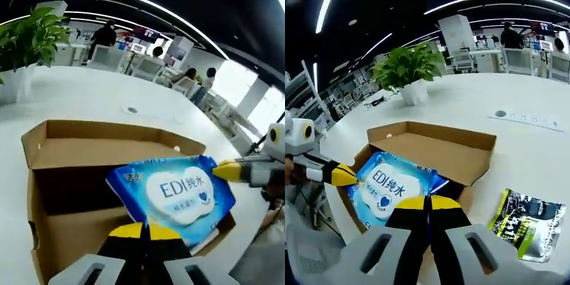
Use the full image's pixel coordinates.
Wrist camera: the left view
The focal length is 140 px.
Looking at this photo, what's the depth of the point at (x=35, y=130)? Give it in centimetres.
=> 15.6 cm
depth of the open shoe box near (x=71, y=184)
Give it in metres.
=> 0.161 m
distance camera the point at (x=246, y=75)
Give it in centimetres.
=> 326.8 cm
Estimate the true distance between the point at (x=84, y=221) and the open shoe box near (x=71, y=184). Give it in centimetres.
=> 6.8 cm
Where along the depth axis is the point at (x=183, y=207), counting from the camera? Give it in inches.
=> 5.2 in
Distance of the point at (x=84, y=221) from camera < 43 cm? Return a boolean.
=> true
